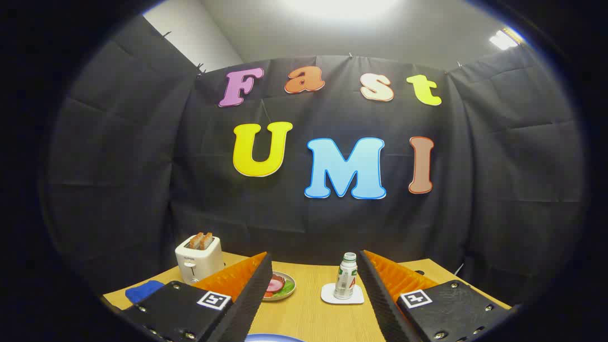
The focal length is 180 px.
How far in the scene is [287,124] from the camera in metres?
0.820

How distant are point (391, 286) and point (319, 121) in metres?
0.806

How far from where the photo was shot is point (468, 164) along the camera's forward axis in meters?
0.624

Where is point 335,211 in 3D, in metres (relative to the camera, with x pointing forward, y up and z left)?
(0.733, -0.189, -0.130)

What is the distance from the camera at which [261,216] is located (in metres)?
0.784

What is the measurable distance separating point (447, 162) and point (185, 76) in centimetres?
171.7

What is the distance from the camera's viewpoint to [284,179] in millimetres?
790

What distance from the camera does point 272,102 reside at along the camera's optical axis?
86.6 cm

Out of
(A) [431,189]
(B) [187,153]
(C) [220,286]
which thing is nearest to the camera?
(C) [220,286]

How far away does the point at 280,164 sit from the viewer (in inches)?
31.50

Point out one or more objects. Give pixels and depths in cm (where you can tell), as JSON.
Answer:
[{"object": "smaller lamp", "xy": [502, 39]}, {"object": "cloth wall", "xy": [122, 158]}, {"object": "wooden table", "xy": [313, 315], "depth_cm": 35.0}]

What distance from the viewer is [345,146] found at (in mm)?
770

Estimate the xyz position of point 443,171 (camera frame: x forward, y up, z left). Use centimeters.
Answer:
(67.2, 1.0, -63.7)

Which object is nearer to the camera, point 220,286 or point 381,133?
point 220,286

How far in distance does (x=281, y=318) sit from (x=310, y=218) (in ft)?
1.570

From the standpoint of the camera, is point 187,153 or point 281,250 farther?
point 187,153

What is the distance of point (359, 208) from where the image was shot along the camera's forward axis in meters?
0.718

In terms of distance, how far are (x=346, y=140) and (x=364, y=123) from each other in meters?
0.130
